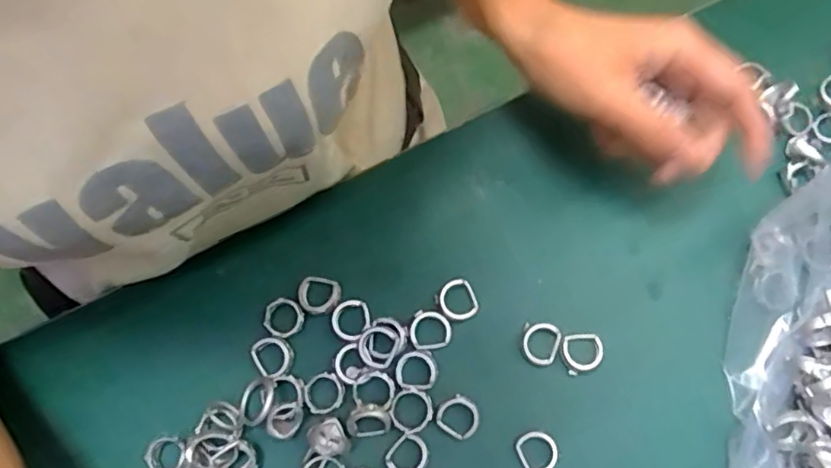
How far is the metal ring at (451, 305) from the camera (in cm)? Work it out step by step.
Opposite edges: (449, 281), (465, 320)
Actual size ≈ 2.5 cm
Size in the image = √((465 − 449)² + (320 − 281)²) = 42 px
Focal length ≈ 600 px
Distance from the camera = focal length × actual size / size in the image = 600 × 2.5 / 42 = 35.7 cm
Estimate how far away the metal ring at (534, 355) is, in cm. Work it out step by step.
Opposite edges: (541, 322), (541, 366)
Actual size ≈ 2.6 cm
Size in the image = 366 − 322 = 44 px
Distance from the camera = focal length × actual size / size in the image = 600 × 2.6 / 44 = 35.5 cm
